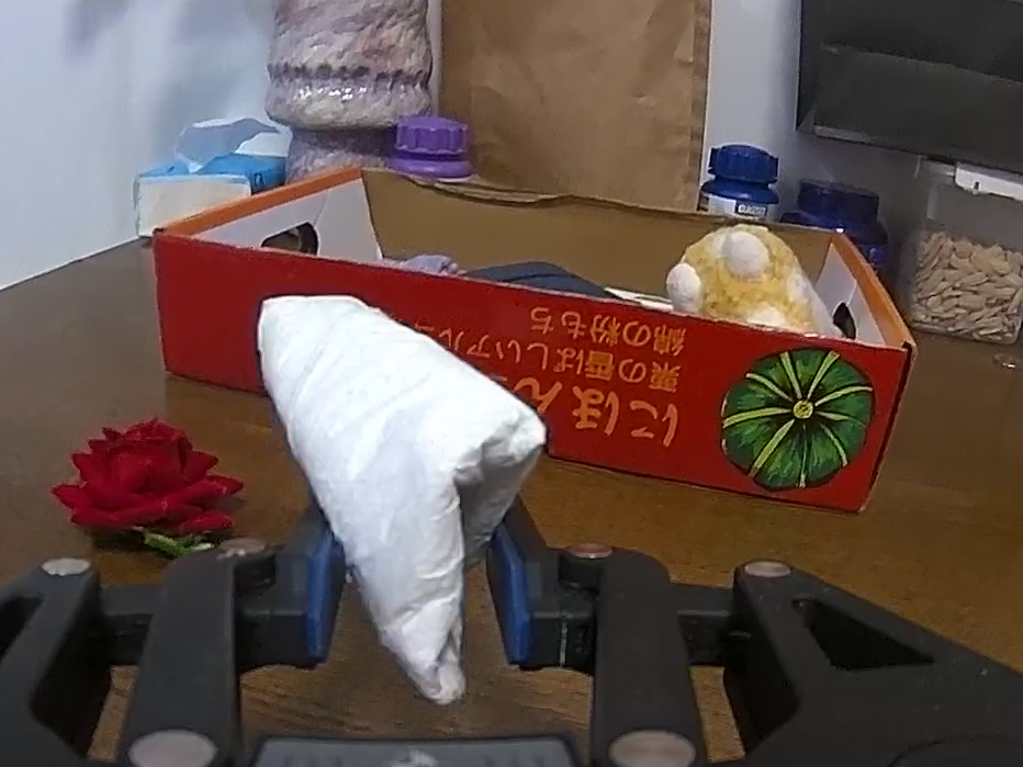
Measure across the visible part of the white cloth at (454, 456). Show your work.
True span ~ 3.4 cm
Edges: (327, 517), (538, 417)
Apparent span = sqrt((538 - 327)**2 + (517 - 417)**2) = 233 px
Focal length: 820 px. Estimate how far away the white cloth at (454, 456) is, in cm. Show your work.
Depth = focal length * true span / apparent span = 820 * 3.4 / 233 = 12.0 cm
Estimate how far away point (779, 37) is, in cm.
57.7
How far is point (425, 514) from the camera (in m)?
0.11
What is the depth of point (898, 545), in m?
0.26
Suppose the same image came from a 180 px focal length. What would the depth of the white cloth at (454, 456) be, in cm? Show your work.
Depth = focal length * true span / apparent span = 180 * 3.4 / 233 = 2.6 cm
